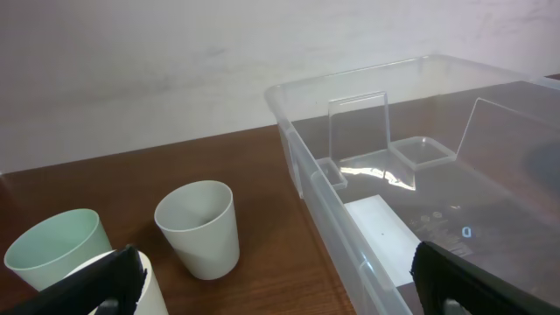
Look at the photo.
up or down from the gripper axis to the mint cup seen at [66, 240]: down
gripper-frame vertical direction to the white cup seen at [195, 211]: down
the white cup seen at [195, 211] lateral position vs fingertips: left by 9.6 cm
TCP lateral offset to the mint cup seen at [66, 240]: left by 22.9 cm
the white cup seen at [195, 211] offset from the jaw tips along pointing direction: 19.1 cm
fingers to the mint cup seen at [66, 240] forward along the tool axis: 16.1 cm
